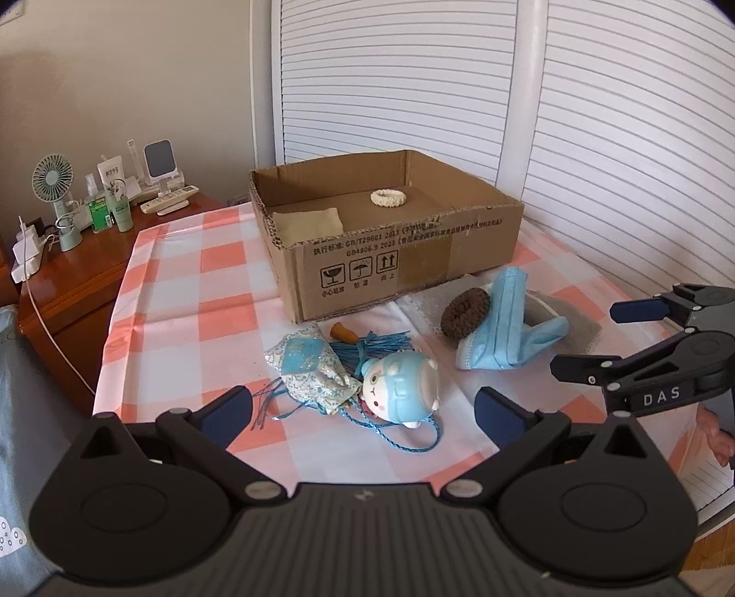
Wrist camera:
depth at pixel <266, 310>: 30.9 centimeters
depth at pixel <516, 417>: 9.9 centimeters
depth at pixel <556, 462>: 8.0 centimeters
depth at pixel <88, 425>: 6.8 centimeters
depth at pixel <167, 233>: 42.9 centimeters
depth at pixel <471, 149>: 57.5 centimeters
